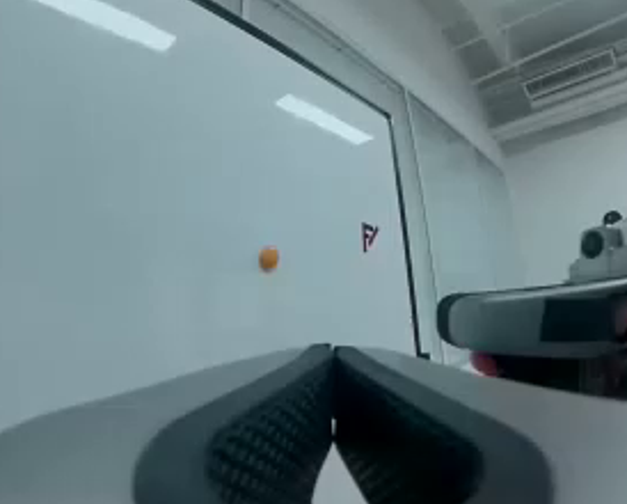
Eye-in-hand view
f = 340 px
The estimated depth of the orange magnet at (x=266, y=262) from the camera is 473 mm.
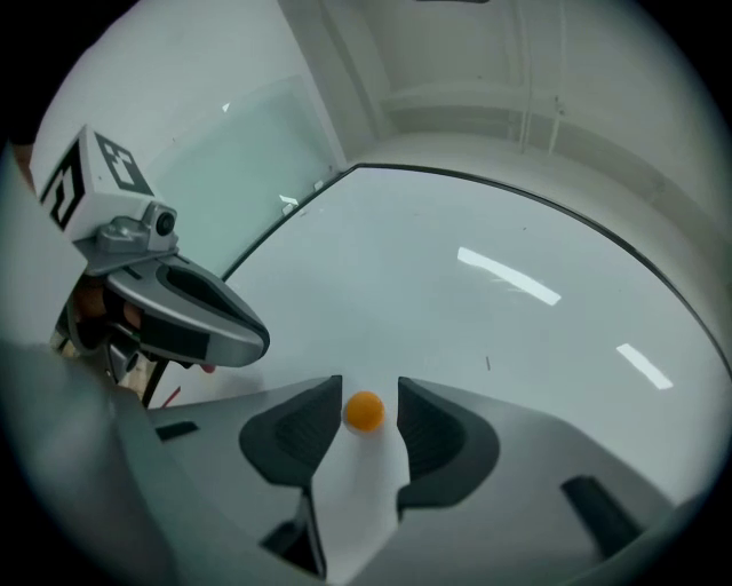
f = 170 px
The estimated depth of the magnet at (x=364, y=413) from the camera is 126 mm.
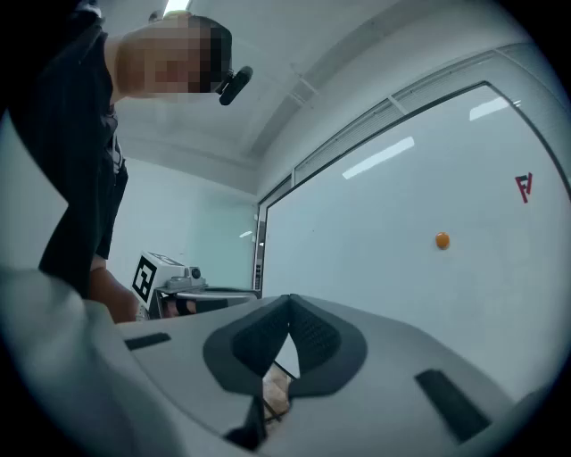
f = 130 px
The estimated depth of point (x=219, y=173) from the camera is 2002 mm.
